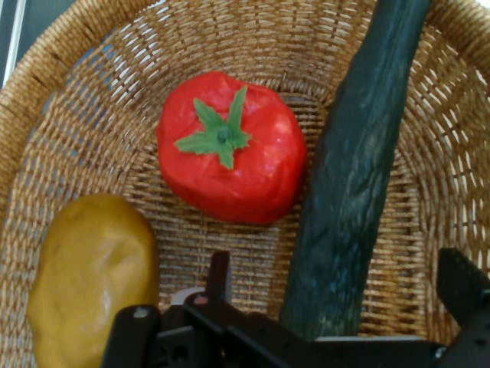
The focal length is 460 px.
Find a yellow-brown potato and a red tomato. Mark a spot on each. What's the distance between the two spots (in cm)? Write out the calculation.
Yellow-brown potato: at (92, 276), depth: about 21.3 cm
Red tomato: at (230, 146), depth: about 20.8 cm
Difference in the image plane: about 8.7 cm
Depth difference = 21.3 - 20.8 = 0.5 cm
Total distance = sqrt(difference in the image plane^2 + depth difference^2) = sqrt(8.7^2 + 0.5^2) = 8.7 cm
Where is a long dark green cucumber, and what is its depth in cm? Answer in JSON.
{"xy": [352, 176], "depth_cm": 19.7}
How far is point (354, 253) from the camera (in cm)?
19.7
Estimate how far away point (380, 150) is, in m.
0.197
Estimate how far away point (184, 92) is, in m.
0.220
